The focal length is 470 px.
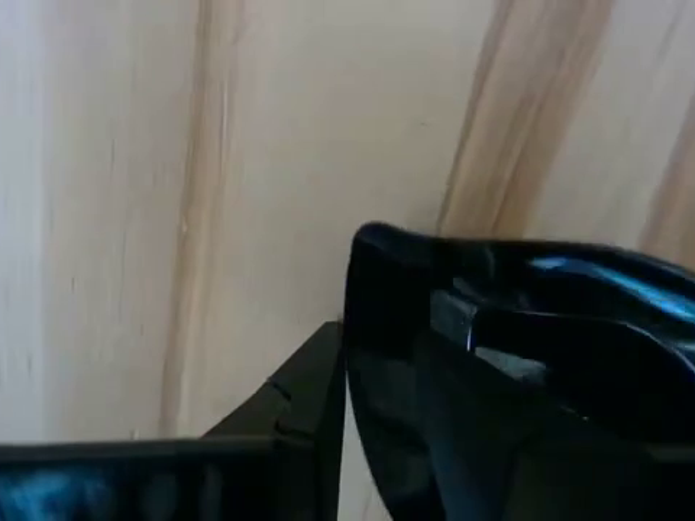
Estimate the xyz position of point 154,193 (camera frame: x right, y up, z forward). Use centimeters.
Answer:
(-4.2, 1.5, 10.1)

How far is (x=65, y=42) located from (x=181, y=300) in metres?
0.058

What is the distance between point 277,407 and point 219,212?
50 millimetres

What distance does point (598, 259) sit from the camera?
101mm

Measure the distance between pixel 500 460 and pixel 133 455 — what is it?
4.7cm

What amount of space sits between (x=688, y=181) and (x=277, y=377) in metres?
0.093

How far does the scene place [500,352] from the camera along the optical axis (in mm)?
108

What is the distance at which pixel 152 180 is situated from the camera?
3.93 inches

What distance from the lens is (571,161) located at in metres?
0.097

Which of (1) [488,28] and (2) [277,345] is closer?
(1) [488,28]

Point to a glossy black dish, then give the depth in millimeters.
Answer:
(569, 378), 109 millimeters

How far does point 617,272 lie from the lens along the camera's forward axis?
101 millimetres

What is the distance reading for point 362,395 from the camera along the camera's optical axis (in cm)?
11.2

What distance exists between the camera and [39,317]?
0.362 ft

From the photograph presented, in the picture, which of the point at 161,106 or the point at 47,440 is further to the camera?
the point at 47,440

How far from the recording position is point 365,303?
10.6 centimetres

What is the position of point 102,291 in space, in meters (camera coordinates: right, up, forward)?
(-0.057, -0.007, 0.108)
